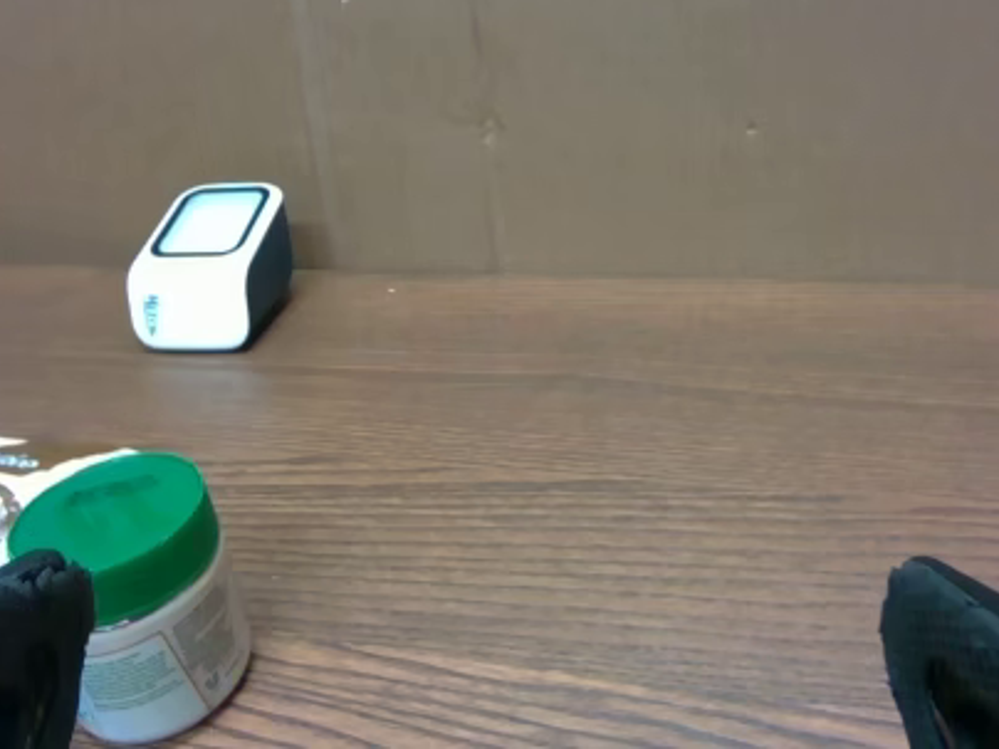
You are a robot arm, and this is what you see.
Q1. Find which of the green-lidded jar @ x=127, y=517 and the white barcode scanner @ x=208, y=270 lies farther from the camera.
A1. the white barcode scanner

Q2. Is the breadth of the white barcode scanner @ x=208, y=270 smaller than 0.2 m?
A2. yes

